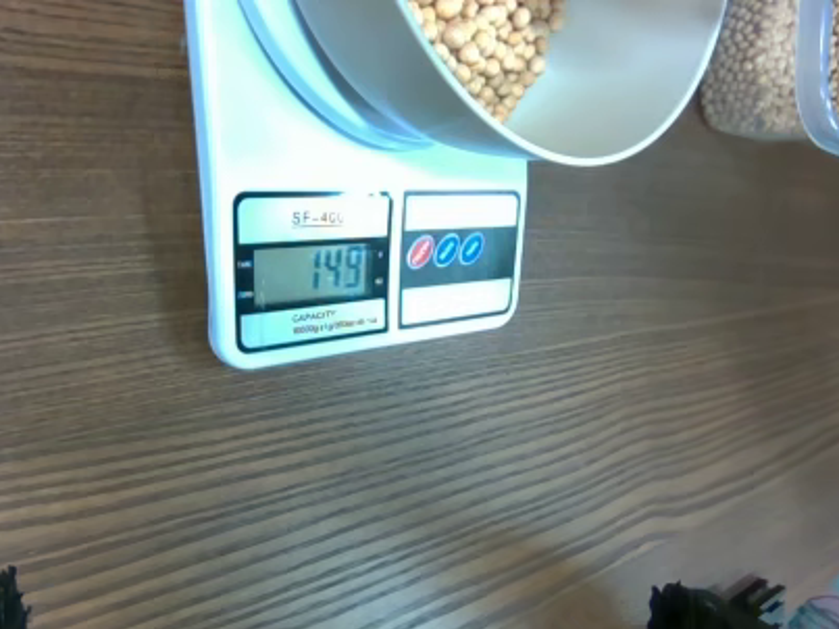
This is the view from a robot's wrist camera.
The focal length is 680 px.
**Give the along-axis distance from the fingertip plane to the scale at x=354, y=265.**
Around 7.0 in forward.

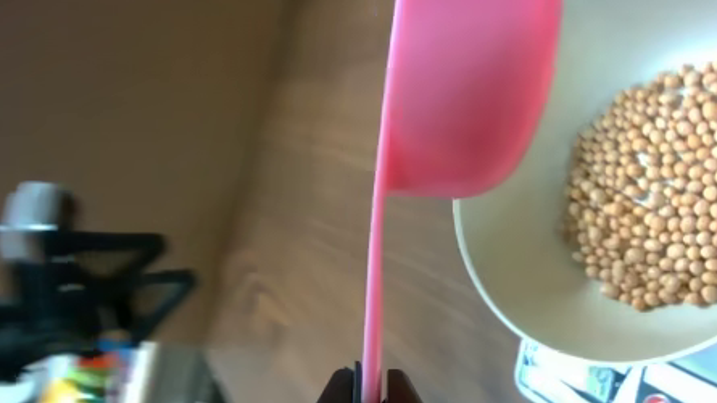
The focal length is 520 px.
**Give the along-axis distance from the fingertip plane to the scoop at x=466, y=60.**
Around 1.6 in forward.

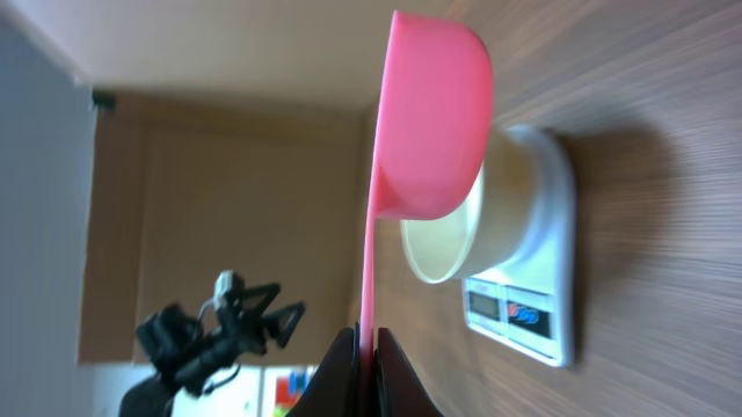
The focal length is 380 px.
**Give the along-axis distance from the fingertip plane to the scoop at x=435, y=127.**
Around 1.4 in forward.

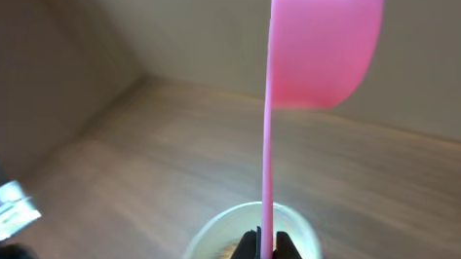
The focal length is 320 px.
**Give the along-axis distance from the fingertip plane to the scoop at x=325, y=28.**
Around 1.4 in forward.

